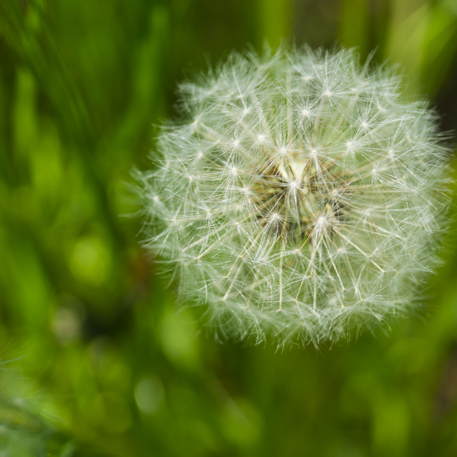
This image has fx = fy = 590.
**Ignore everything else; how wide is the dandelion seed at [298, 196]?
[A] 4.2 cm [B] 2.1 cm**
[A]

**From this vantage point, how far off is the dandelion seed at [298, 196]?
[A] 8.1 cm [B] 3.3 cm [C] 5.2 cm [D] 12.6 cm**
[A]

